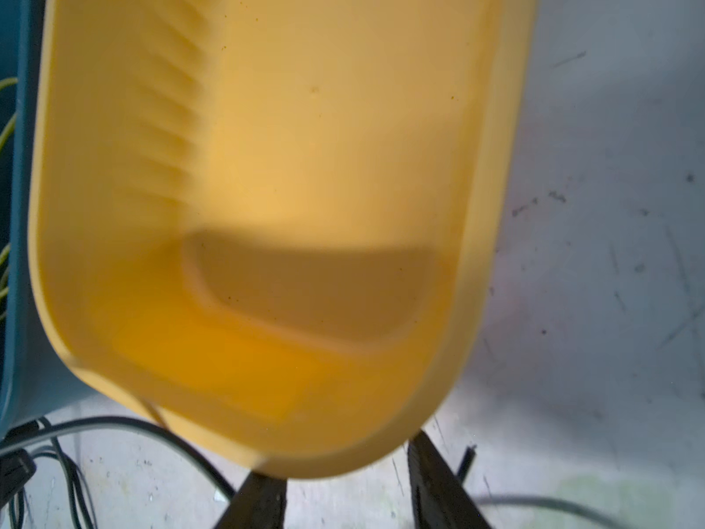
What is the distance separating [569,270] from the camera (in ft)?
0.35

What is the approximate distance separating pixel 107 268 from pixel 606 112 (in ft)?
0.66

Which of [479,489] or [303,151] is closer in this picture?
[479,489]

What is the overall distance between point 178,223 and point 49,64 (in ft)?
0.23

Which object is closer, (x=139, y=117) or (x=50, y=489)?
(x=139, y=117)

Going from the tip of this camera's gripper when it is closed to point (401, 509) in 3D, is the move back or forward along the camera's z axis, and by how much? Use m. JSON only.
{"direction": "forward", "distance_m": 0.031}

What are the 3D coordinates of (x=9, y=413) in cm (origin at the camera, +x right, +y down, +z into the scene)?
(-14.3, 5.8, 11.7)

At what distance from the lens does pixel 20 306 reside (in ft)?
0.38

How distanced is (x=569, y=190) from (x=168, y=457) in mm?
240

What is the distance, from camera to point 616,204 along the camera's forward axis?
0.10m

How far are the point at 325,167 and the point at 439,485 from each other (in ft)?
0.39

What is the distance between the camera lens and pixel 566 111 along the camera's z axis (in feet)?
0.36

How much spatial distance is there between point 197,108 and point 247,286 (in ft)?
0.31

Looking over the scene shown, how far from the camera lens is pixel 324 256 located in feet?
0.44

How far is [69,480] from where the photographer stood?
206mm

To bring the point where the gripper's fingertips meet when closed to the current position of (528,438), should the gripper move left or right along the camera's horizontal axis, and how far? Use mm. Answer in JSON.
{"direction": "right", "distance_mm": 68}

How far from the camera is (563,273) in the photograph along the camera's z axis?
0.11 meters

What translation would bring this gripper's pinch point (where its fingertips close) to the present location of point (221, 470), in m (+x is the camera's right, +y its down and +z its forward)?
(-0.069, 0.052, 0.066)

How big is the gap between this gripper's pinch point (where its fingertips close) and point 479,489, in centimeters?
6.3

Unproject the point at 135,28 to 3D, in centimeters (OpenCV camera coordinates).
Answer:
(-9.7, -9.8, 13.5)

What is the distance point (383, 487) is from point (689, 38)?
0.18 metres

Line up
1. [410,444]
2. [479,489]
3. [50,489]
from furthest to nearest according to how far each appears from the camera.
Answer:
[50,489], [479,489], [410,444]

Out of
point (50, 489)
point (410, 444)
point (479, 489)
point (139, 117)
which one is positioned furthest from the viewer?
point (50, 489)

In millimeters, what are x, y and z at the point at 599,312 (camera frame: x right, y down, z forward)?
(84, 15, 103)

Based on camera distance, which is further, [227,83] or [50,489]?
[50,489]

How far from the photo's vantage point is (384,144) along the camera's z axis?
0.420 ft

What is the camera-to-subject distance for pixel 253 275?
14.7 cm
